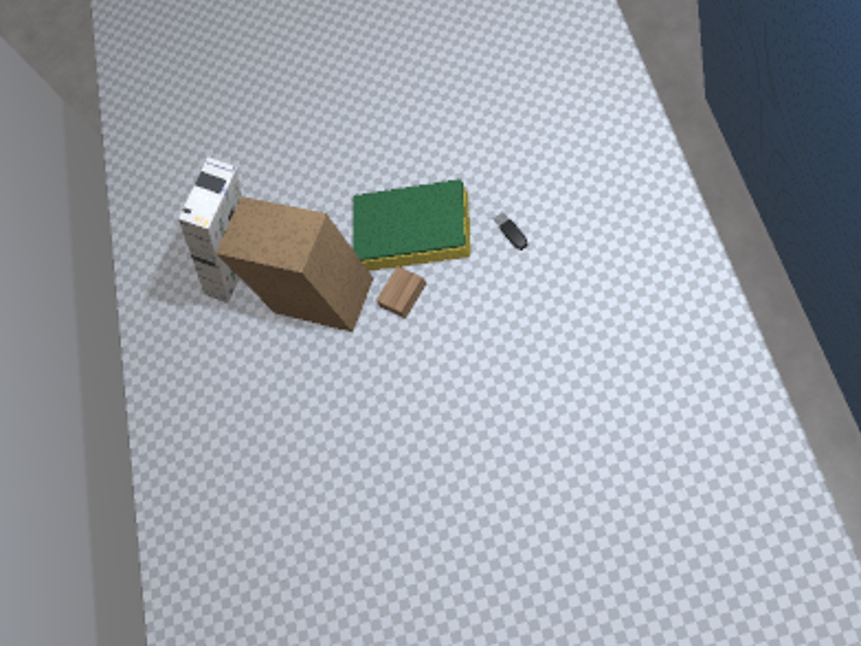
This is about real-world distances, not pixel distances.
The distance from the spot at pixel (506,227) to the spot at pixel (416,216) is 3 in.
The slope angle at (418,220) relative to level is 0°.
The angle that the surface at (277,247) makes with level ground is 0°.
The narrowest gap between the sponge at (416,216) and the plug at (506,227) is 1 in.
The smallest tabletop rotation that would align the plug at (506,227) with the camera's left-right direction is 57°.
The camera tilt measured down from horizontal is 63°.
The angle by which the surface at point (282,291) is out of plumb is 0°.
